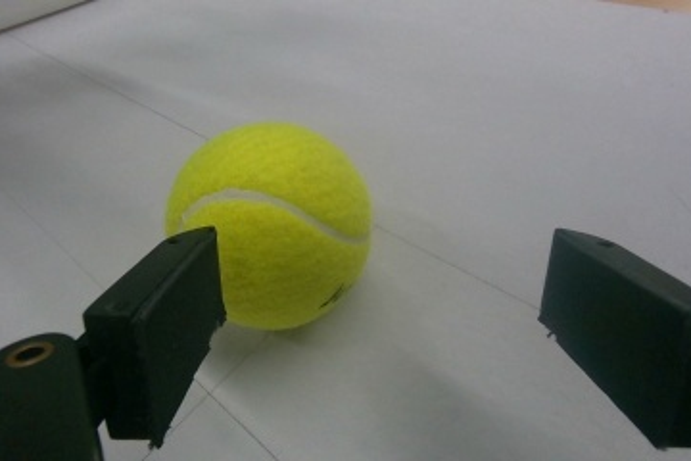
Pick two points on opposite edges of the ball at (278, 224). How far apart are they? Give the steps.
True size ≈ 6.2 cm
Edge pixels: (215, 138), (334, 301)
Size in pixels = √((334 - 215)² + (301 - 138)²) = 202 px
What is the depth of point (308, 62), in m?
0.292
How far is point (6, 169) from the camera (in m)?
0.231
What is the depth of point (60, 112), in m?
0.271
